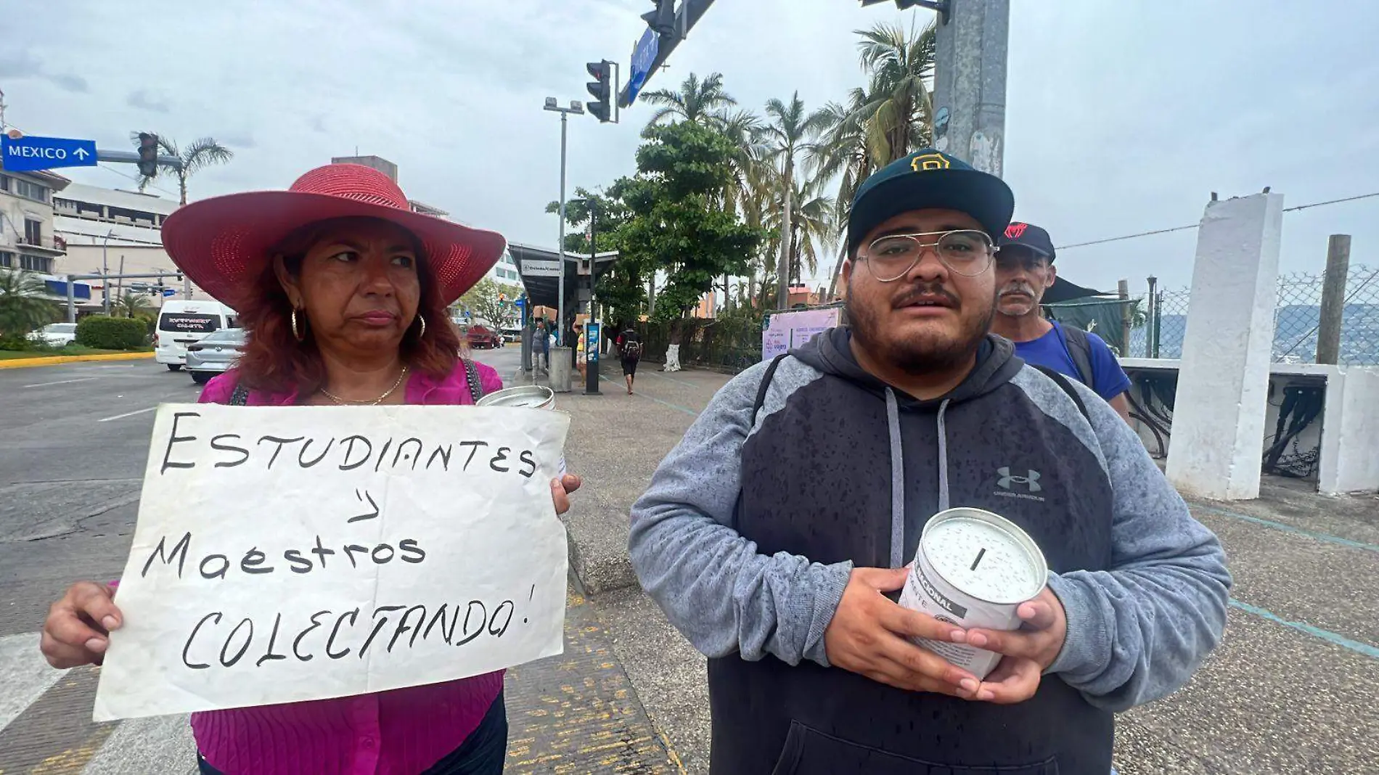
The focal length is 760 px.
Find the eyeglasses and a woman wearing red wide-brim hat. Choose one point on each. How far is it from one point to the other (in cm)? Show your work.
Eyeglasses: at (946, 247), depth ≈ 88.5 cm
Woman wearing red wide-brim hat: at (332, 346), depth ≈ 95.9 cm
Difference in the image plane ≈ 76.0 cm
Depth difference = 95.9 - 88.5 = 7.4 cm
Distance = sqrt(difference in the image plane^2 + depth difference^2) = sqrt(76.0^2 + 7.4^2) = 76.4 cm
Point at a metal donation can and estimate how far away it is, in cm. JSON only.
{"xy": [972, 580], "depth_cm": 65.7}
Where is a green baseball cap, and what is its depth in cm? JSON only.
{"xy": [928, 193], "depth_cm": 87.9}
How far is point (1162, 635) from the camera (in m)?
0.74
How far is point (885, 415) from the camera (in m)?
0.85
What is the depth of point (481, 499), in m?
0.83
